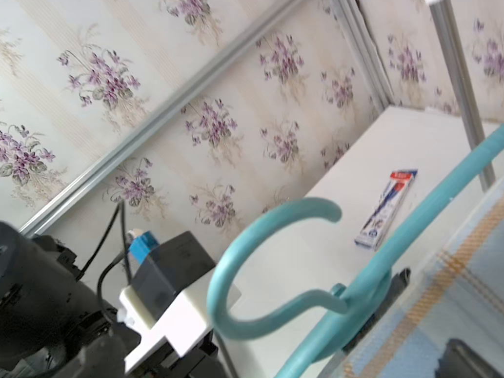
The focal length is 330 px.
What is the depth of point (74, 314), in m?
0.21
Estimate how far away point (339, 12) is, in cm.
83.0
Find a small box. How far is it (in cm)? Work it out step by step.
Position in the image: (368, 240)
Edges: (364, 247), (407, 169)
Apparent size = √((407 - 364)² + (247 - 169)²) = 89 px
Real size ≈ 19.1 cm
Distance from the camera = focal length · real size / apparent size = 330 · 19.1 / 89 = 70.8 cm
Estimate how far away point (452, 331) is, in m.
0.17
